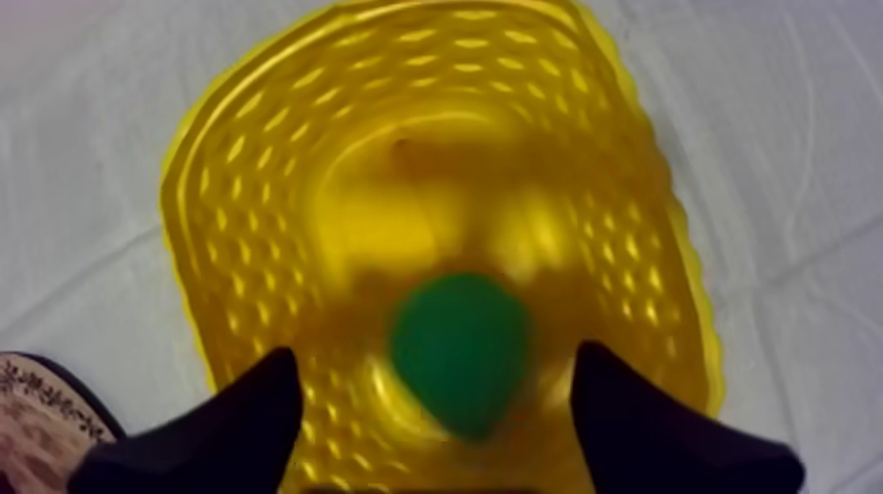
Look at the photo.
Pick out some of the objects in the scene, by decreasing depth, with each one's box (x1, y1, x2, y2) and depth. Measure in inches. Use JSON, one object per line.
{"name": "yellow plastic basket", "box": [160, 0, 723, 493], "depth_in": 10.7}
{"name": "green ball", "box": [390, 273, 530, 441], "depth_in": 10.3}

